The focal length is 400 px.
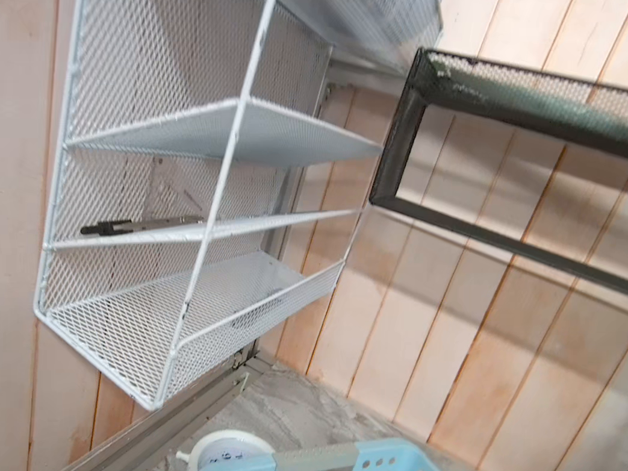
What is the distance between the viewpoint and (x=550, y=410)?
0.47m

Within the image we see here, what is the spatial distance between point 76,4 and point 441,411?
20.65 inches

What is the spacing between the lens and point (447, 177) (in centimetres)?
49.3

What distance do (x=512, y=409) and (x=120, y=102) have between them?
50.3 centimetres

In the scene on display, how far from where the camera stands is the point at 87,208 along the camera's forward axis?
27.4cm

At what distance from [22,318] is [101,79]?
0.553 feet

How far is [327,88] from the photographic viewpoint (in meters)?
0.52

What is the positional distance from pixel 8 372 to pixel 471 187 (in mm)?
478

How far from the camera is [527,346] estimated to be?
47.6 centimetres

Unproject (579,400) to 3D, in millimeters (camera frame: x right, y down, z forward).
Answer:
(290, 172, 460)

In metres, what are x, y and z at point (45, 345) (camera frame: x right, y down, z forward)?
(-0.214, 0.082, 0.298)

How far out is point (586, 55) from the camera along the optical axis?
444mm

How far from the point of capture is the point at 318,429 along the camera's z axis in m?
0.46

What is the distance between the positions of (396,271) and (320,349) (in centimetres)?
14.8

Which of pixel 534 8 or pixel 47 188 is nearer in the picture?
pixel 47 188

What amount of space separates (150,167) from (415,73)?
0.24 m

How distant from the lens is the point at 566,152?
1.481ft

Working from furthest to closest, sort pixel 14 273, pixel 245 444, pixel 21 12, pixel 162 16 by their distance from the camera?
pixel 245 444, pixel 162 16, pixel 14 273, pixel 21 12

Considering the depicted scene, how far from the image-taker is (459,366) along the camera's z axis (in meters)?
0.50

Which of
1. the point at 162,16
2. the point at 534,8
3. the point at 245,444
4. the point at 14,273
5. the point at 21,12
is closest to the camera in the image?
the point at 21,12

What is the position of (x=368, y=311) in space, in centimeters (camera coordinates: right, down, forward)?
(7.0, 9.7, 53.7)

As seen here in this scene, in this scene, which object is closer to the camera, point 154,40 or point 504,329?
point 154,40

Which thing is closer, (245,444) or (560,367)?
(245,444)
